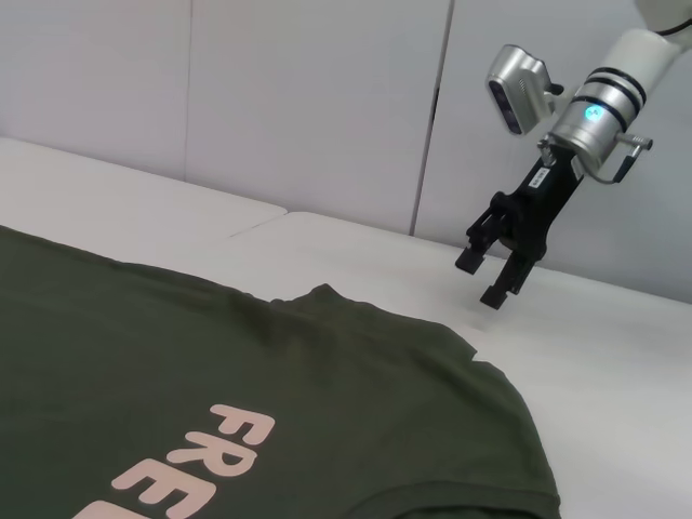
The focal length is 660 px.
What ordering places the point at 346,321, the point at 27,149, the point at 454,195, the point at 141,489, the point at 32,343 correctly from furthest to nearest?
the point at 27,149
the point at 454,195
the point at 346,321
the point at 32,343
the point at 141,489

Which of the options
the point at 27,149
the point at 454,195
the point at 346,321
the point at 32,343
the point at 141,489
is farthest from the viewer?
the point at 27,149

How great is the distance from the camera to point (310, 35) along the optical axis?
874 millimetres

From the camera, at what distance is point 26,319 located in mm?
528

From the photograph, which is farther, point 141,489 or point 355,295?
point 355,295

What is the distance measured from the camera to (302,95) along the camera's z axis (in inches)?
35.59

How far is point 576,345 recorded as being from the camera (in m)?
0.630

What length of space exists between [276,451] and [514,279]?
1.006 feet

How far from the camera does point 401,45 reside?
2.742 feet

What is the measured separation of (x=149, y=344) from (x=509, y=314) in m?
0.366

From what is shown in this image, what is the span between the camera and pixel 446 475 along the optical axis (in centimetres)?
40.9

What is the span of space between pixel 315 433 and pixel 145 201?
54.6cm

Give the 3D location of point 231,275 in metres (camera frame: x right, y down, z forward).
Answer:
(-0.110, 0.012, 0.682)

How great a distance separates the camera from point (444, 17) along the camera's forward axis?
807mm

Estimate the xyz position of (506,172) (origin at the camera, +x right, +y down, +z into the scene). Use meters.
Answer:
(0.214, -0.116, 0.839)

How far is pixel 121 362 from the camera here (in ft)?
1.588

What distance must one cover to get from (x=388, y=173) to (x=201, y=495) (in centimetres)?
60.3

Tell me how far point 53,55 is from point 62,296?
0.605m

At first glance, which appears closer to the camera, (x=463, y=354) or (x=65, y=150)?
(x=463, y=354)

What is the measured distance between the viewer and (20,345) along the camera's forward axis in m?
0.490

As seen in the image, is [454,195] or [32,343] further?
[454,195]

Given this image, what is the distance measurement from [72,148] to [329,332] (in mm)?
701

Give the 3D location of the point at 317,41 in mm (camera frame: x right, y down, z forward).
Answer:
(-28, -294, 873)
